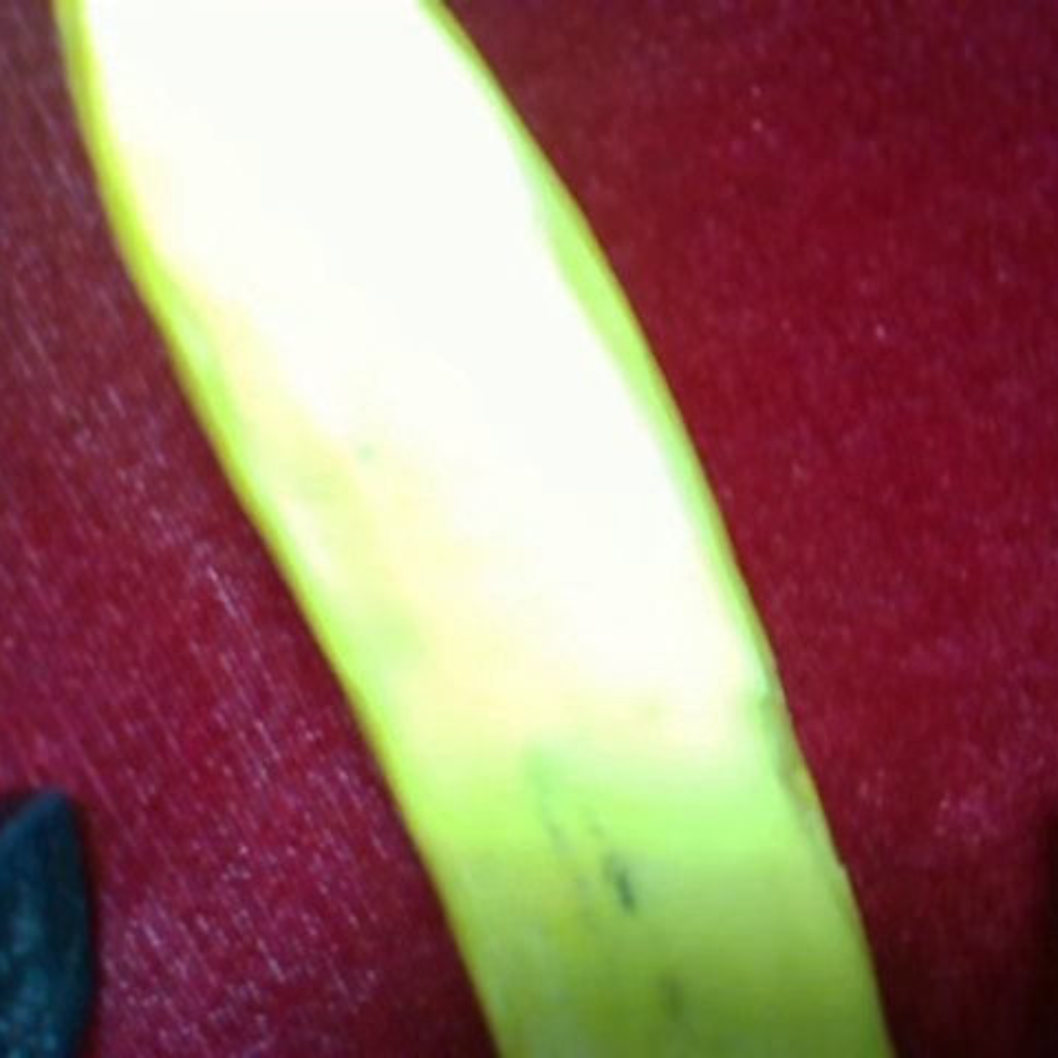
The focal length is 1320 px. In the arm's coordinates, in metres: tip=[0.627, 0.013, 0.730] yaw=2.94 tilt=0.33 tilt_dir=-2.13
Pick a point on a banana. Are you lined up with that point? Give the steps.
Banana: pixel (426, 391)
Spot straight below the gripper: (590, 878)
Gap right in the picture: about -0.016 m
Gap up in the picture: about 0.043 m
Picture right, in the arm's axes = (cos(yaw), sin(yaw)) = (cos(2.94), sin(2.94)) = (-0.980, 0.200)
Picture up, in the arm's axes = (-sin(yaw), cos(yaw)) = (-0.200, -0.980)
Move = gap right * picture right + gap up * picture up = -0.016 * (-0.980, 0.200) + 0.043 * (-0.200, -0.980) = (0.007, -0.045) m
Goal = tip + move = (0.627, 0.013) + (0.007, -0.045) = (0.634, -0.032) m
Length of the move = sqrt(0.007^2 + (-0.045)^2) = 0.046 m
Lined up (within 0.02 m)? 0.046 >= 0.02, so no
